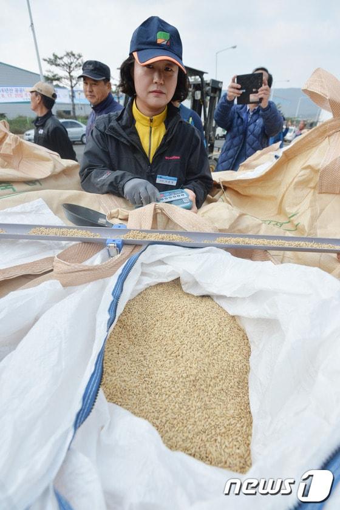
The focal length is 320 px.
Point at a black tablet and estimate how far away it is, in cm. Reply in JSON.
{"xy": [249, 87], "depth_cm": 190.5}
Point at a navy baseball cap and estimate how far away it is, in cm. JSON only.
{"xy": [156, 42], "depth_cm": 118.9}
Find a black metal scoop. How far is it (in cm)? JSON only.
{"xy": [85, 216], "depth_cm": 114.5}
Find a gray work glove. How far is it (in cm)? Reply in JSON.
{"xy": [140, 192], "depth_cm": 117.9}
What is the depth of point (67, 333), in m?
0.656
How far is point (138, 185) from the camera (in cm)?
119.5
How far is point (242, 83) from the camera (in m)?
1.913
